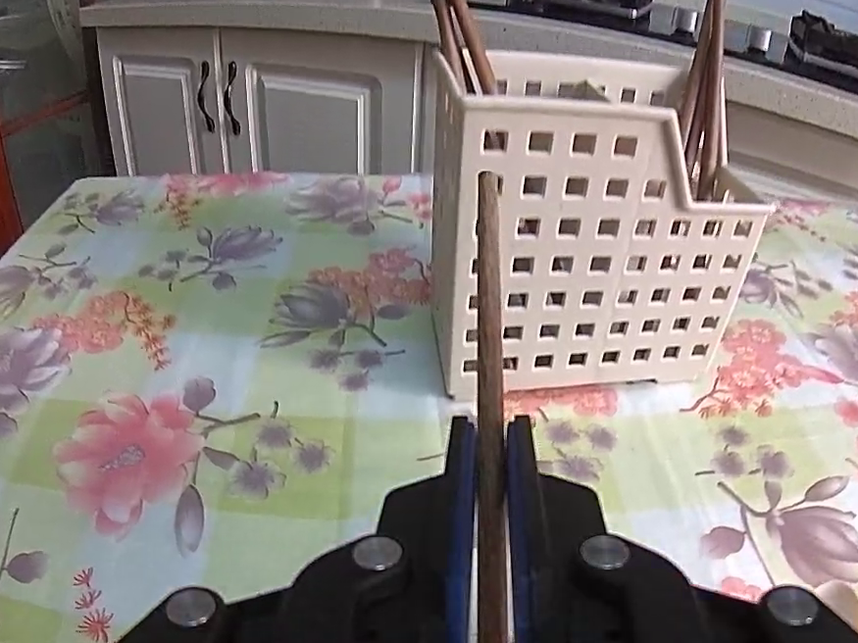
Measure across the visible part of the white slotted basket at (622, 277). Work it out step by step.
Actual size ~ 16.1 cm
Edge pixels: (600, 58), (603, 382)
Apparent size = sqrt((603 - 600)**2 + (382 - 58)**2) = 324 px
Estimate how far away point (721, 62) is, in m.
0.281
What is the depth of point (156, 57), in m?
0.932
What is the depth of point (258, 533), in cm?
21.3
